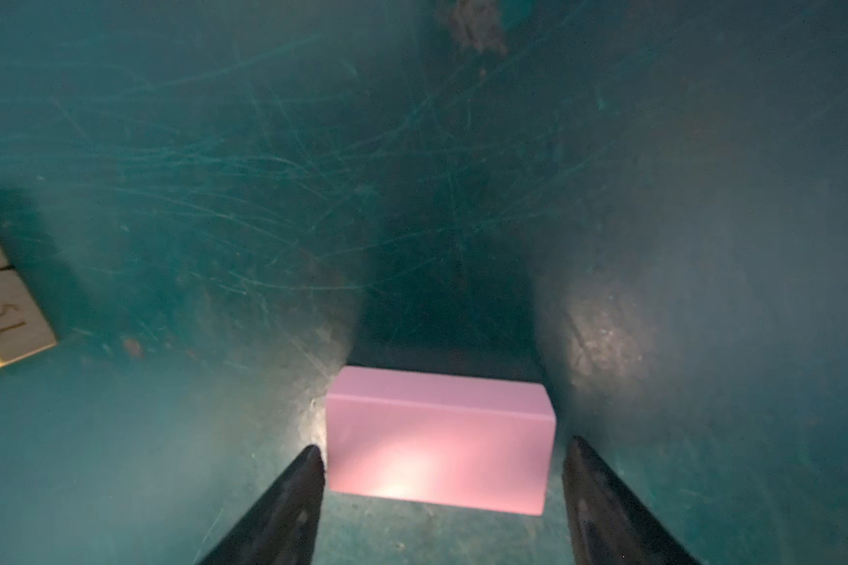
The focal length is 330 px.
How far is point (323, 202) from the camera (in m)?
0.091
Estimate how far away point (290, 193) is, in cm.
9.1
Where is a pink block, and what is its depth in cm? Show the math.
Position in the image: (440, 408)
Opposite edges: (325, 424), (551, 451)
Size in pixels = sqrt((551 - 325)^2 + (451 - 424)^2) = 228 px
True size ≈ 5.9 cm
Depth = focal length * true size / size in pixels = 330 * 5.9 / 228 = 8.5 cm
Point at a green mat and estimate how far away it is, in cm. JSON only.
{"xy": [164, 153], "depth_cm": 9.1}
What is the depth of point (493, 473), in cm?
8.8
